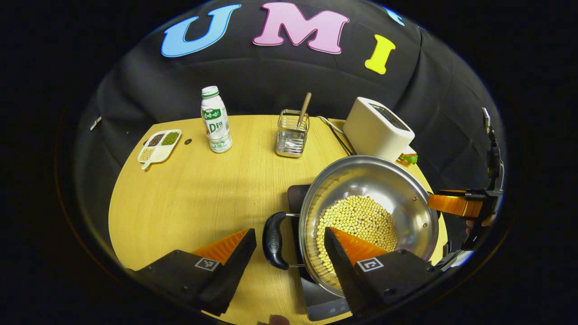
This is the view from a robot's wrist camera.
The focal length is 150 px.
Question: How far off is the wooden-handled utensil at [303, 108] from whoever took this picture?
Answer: 36 centimetres

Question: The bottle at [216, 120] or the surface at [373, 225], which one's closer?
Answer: the surface at [373, 225]

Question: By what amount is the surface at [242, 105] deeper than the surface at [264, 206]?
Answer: 27 centimetres

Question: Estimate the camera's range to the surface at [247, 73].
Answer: 44 centimetres

